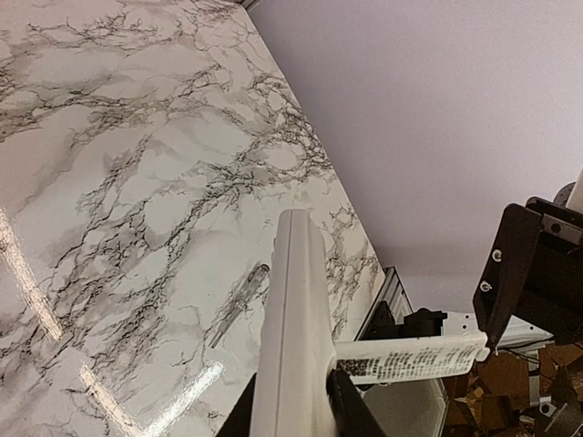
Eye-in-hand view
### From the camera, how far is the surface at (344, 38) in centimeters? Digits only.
54.8

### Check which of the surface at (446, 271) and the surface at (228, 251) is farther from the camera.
surface at (446, 271)

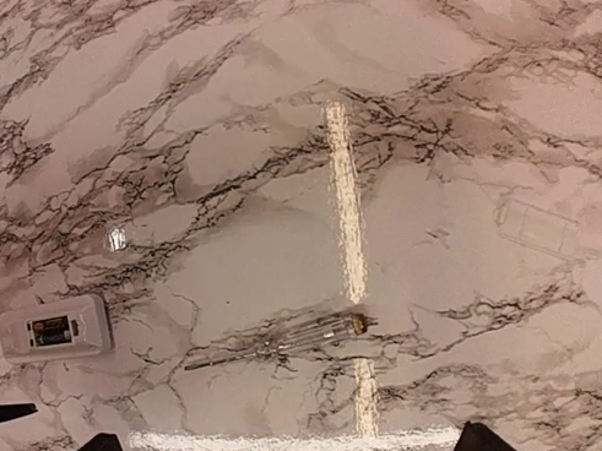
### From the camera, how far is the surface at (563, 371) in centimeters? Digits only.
23.2

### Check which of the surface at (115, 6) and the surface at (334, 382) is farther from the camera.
surface at (115, 6)

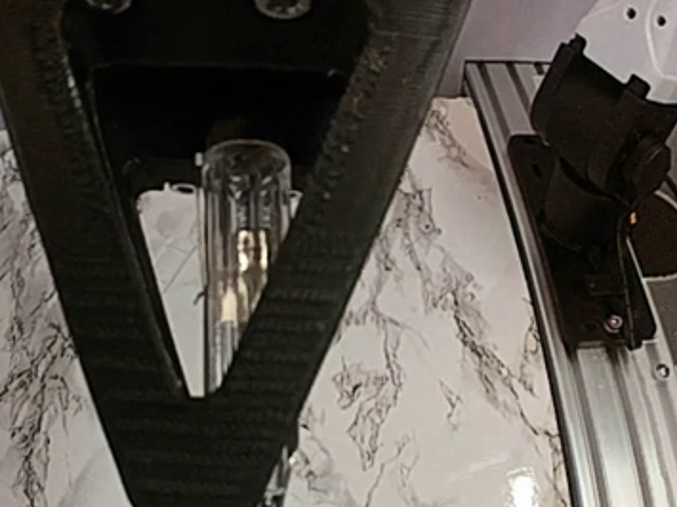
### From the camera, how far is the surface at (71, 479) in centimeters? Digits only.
34.9

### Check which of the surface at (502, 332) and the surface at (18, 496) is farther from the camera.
surface at (502, 332)

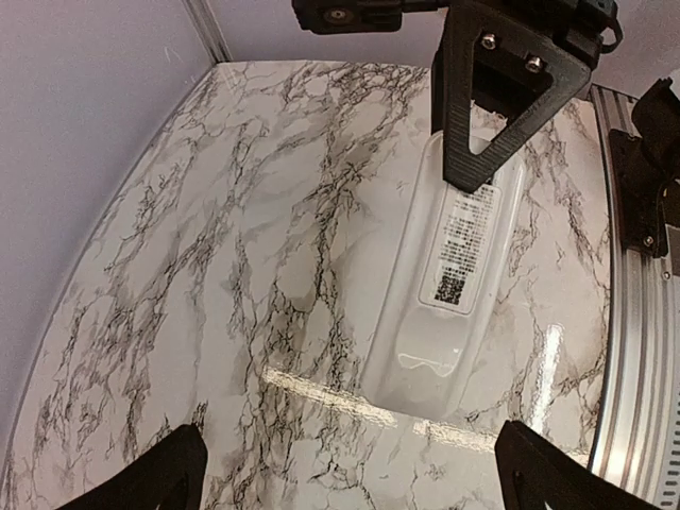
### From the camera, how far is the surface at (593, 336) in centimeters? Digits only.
30.0

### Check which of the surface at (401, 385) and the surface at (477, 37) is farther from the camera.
surface at (401, 385)

